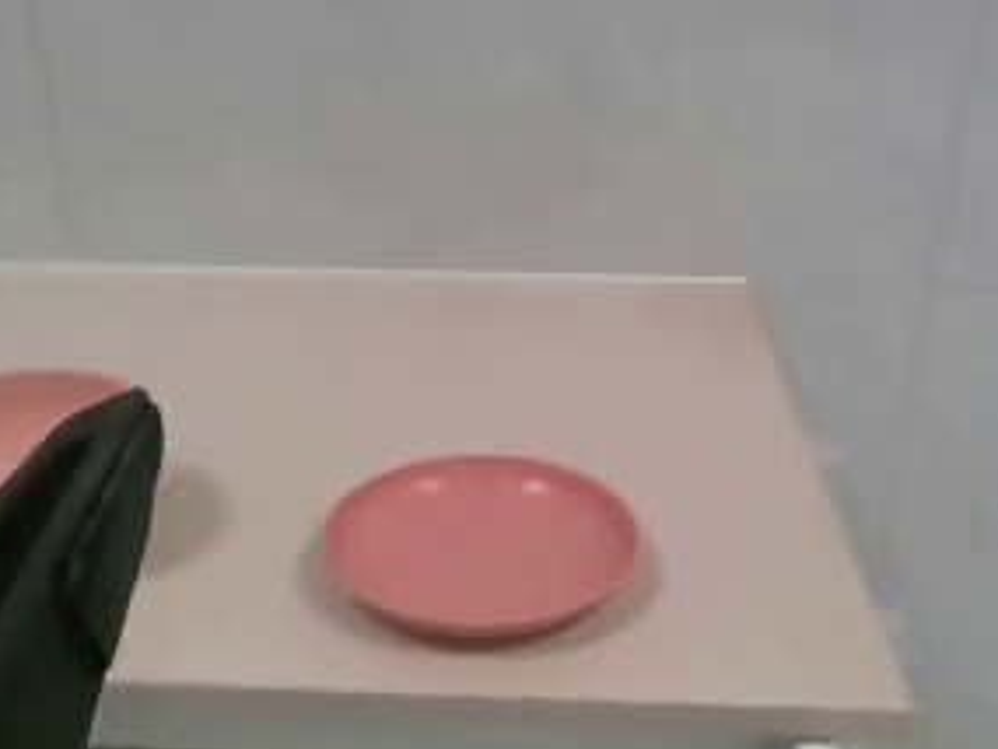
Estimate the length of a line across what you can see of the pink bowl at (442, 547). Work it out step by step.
Actual size: about 16.3 cm
Edge pixels: (327, 547), (639, 547)
Size in the image = 639 - 327 = 312 px
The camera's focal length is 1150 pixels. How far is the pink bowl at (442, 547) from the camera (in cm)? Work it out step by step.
Depth = focal length * actual size / size in the image = 1150 * 16.3 / 312 = 60.1 cm
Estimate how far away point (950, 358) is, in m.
1.07
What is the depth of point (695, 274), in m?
1.02
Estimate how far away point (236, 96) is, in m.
0.97
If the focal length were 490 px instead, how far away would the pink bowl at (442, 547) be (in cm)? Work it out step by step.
Depth = focal length * actual size / size in the image = 490 * 16.3 / 312 = 25.6 cm
